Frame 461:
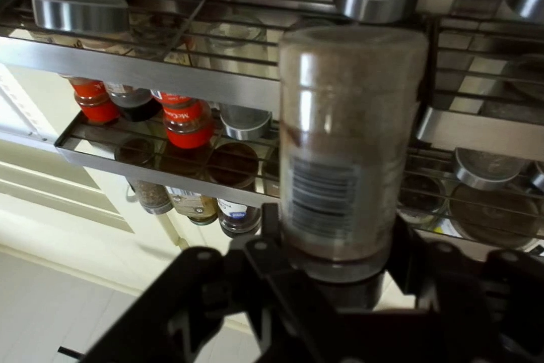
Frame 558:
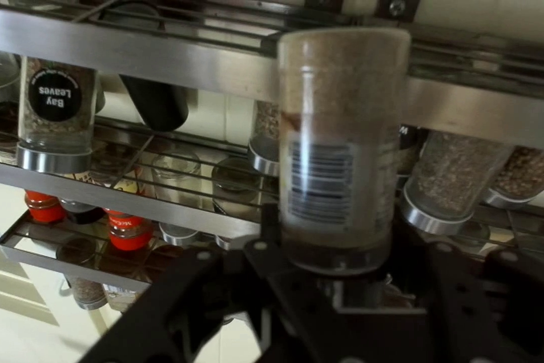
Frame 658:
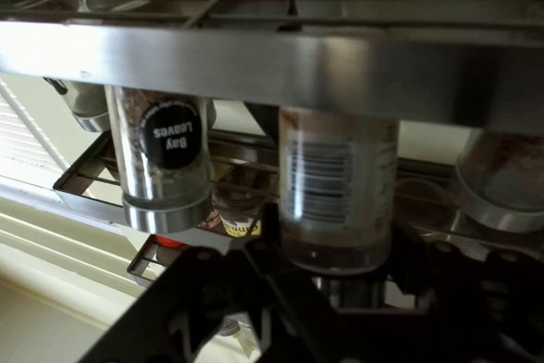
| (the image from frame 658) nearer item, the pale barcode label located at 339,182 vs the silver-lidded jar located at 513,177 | the pale barcode label |
